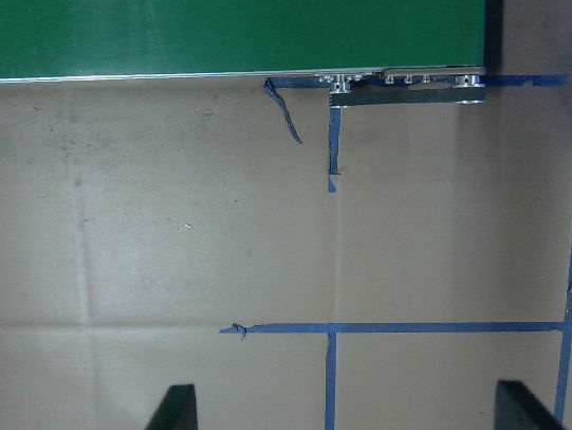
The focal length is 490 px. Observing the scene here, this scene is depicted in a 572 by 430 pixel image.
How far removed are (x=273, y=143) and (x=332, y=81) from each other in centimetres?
8.8

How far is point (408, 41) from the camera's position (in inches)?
14.66

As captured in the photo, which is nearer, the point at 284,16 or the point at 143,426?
the point at 284,16

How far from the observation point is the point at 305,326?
0.494 m

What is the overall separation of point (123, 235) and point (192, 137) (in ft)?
0.389

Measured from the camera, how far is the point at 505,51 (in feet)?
1.438

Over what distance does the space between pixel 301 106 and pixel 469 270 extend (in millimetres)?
228

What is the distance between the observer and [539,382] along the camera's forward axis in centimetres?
49.3

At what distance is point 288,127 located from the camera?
1.507ft

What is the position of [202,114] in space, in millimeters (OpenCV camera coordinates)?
(-77, -93, 461)

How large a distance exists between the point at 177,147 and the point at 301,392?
0.276 meters

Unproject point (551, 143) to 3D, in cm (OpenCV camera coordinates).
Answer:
(24.9, -6.7, 45.1)

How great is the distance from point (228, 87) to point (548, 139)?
0.302 m

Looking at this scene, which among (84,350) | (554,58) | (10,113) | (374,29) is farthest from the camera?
(84,350)

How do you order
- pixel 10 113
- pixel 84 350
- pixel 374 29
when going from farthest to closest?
pixel 84 350 → pixel 10 113 → pixel 374 29

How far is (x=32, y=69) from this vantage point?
38.8cm

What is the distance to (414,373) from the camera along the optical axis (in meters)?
0.497

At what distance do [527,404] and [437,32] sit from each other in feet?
1.031

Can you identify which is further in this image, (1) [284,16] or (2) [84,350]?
(2) [84,350]

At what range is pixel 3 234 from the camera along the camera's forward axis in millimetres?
490

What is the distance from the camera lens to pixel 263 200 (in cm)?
47.3

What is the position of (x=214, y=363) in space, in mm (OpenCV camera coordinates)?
(-73, 152, 505)

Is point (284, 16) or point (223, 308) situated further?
point (223, 308)
